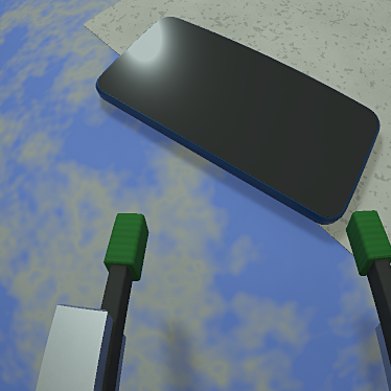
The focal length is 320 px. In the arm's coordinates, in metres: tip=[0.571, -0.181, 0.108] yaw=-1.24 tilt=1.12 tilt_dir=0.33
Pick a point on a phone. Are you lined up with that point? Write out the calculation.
Phone: at (246, 115)
Spot straight below the gripper: (243, 241)
Gap right in the image ≈ 0.002 m
Gap up in the image ≈ 0.064 m
Image right, in the arm's axes = (cos(yaw), sin(yaw)) = (cos(-1.24), sin(-1.24)) = (0.325, -0.946)
Image up, in the arm's axes = (-sin(yaw), cos(yaw)) = (0.946, 0.325)
Move = gap right × image right + gap up × image up = 0.002 × (0.325, -0.946) + 0.064 × (0.946, 0.325) = (0.061, 0.019) m
Goal = tip + move = (0.571, -0.181) + (0.061, 0.019) = (0.632, -0.162) m
Length of the move = √(0.061² + 0.019²) = 0.064 m
Lined up (within 0.02 m)? 0.064 ≥ 0.02, so no
